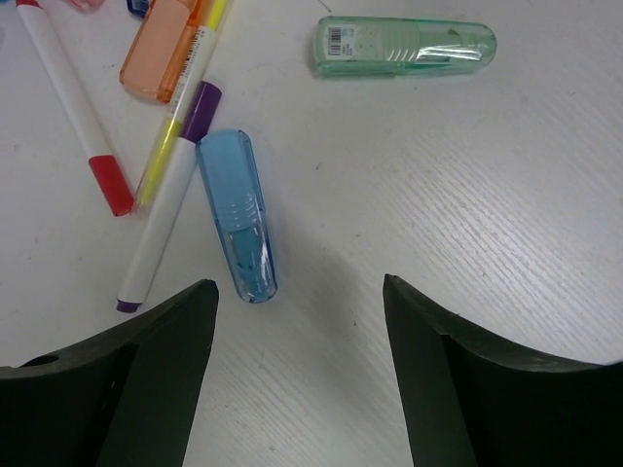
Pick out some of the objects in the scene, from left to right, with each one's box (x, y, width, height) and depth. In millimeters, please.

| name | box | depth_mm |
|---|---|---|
| red marker | [16, 0, 117, 216] | 192 |
| purple marker | [117, 82, 105, 230] | 194 |
| orange translucent highlighter | [120, 0, 91, 103] | 185 |
| yellow marker | [136, 0, 93, 208] | 190 |
| blue translucent highlighter | [197, 129, 80, 175] | 181 |
| green translucent highlighter | [313, 17, 184, 60] | 177 |

